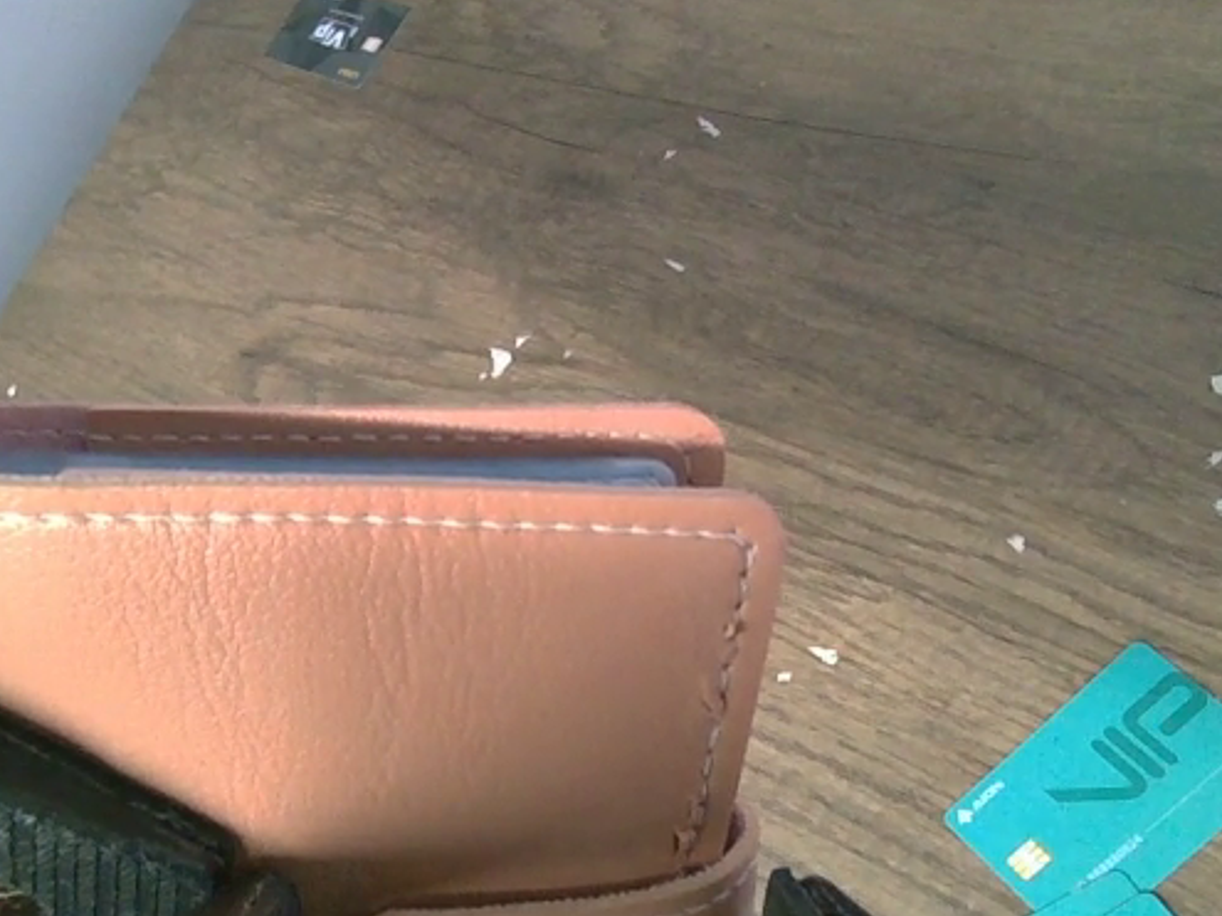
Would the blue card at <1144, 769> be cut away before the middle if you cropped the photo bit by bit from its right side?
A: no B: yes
B
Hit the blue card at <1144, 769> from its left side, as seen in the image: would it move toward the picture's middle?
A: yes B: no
B
